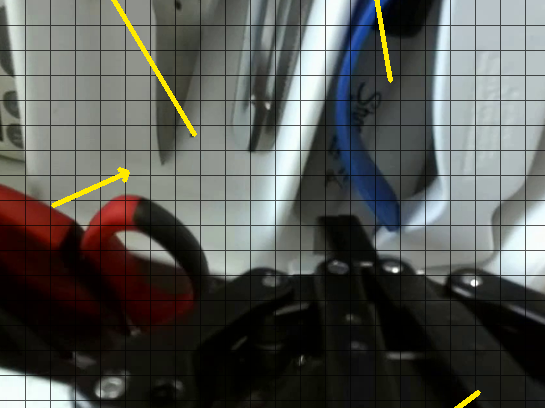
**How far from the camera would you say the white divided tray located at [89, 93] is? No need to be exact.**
0.18 m

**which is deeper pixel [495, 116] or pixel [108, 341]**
pixel [108, 341]

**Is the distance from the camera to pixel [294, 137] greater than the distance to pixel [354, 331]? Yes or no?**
yes

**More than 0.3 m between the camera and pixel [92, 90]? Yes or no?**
no

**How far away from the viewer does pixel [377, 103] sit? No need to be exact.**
0.17 m

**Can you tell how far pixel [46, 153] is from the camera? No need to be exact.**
0.17 m

